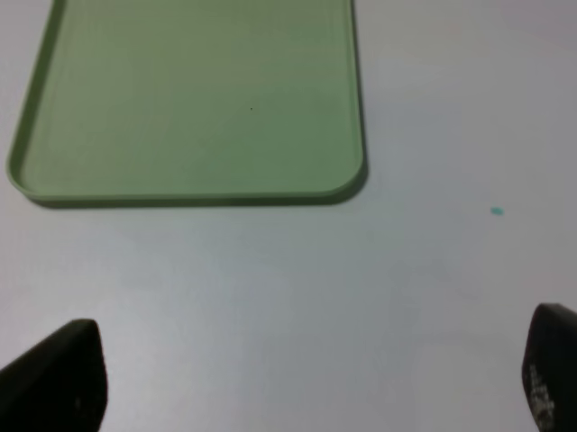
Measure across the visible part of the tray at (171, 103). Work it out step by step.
Actual size: about 26.6 cm
Opposite edges: (25, 103), (359, 103)
Size in pixels = 359 - 25 = 334 px
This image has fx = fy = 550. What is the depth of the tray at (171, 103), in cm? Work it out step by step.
Depth = focal length * actual size / size in pixels = 550 * 26.6 / 334 = 43.8 cm
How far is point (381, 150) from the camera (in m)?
0.424
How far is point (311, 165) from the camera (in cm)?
41.6
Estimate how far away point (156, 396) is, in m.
0.338
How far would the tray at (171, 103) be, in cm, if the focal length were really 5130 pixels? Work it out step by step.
Depth = focal length * actual size / size in pixels = 5130 * 26.6 / 334 = 408.6 cm
